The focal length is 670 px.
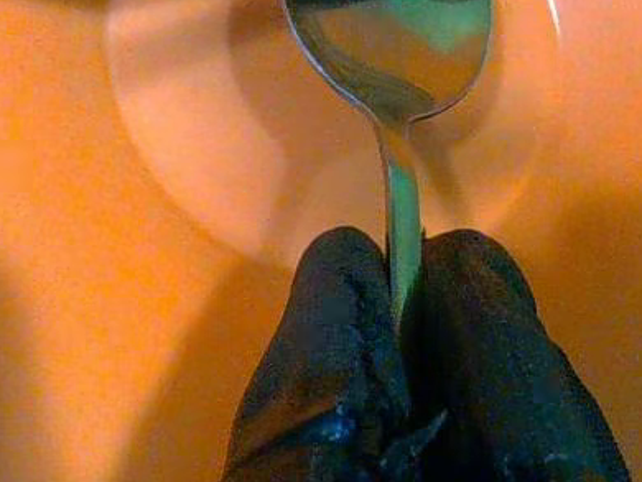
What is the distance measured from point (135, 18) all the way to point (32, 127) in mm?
29

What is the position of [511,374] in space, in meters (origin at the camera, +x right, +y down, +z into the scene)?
(0.019, 0.013, 0.065)

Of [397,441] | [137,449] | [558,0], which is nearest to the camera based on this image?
[397,441]

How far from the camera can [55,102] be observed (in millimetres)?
115

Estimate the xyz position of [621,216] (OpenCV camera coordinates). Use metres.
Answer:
(0.058, -0.005, 0.126)

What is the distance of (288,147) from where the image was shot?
127 millimetres

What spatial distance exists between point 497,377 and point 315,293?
2.2 cm

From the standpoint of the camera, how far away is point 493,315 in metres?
0.072

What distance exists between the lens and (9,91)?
11.1cm

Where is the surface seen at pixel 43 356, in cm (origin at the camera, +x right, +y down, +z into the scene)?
(-4.1, 1.7, 10.2)

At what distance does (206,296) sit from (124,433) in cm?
2.7

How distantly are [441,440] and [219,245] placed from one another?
0.225 feet

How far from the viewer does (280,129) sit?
127mm

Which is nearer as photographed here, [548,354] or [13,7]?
[548,354]

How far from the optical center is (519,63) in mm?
140

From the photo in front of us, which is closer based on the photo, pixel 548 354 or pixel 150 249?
pixel 548 354

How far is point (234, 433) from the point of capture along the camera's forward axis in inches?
2.65

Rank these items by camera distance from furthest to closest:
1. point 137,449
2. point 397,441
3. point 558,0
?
1. point 558,0
2. point 137,449
3. point 397,441

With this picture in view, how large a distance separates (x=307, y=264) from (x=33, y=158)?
0.184ft

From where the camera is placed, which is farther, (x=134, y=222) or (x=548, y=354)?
(x=134, y=222)

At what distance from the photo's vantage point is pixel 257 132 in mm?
126

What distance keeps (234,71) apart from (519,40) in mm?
62

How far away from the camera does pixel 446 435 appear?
66mm
